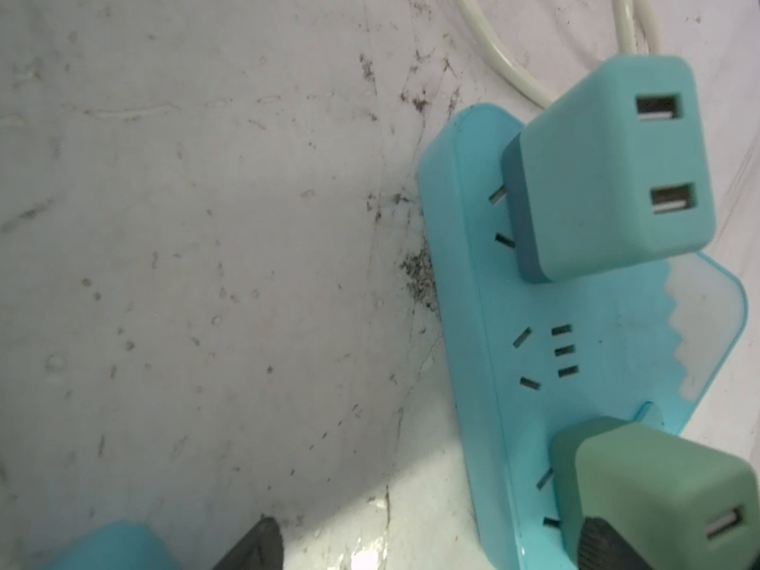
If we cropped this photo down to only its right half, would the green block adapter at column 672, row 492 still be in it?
yes
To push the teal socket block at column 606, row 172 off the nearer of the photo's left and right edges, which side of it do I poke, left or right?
left
